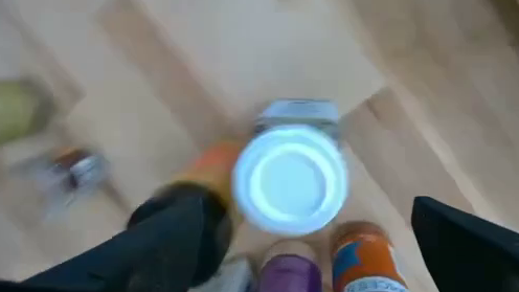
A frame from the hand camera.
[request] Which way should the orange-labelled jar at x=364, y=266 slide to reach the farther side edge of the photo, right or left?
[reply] Left.
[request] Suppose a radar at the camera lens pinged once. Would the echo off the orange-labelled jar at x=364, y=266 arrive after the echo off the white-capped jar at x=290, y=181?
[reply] Yes.
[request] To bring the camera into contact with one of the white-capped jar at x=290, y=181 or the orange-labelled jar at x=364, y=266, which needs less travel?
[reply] The white-capped jar.
